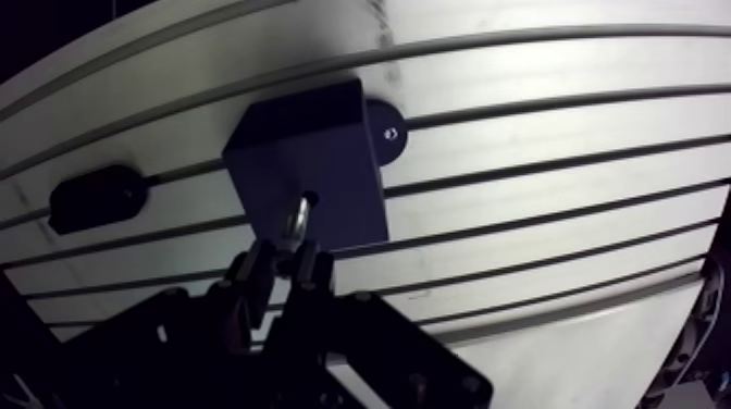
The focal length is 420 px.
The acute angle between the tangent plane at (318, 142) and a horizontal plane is 2 degrees.
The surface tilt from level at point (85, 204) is 18 degrees.
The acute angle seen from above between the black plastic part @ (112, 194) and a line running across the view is 8 degrees.
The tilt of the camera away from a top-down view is 34 degrees.
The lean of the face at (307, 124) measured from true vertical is 2 degrees.
